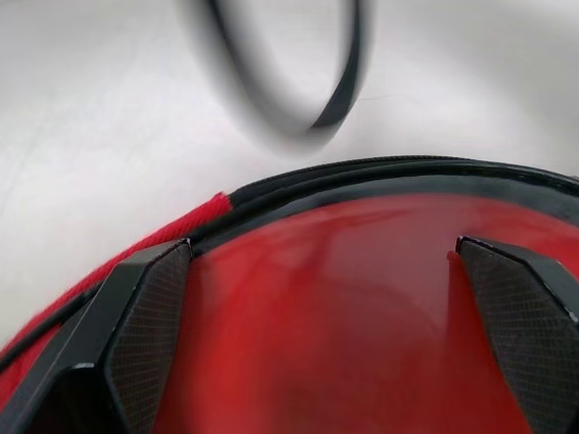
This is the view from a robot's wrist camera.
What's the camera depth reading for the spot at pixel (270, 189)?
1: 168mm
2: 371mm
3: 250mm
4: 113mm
4

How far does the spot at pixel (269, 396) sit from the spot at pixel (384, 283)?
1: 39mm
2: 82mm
1

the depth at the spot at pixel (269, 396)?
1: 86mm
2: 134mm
1

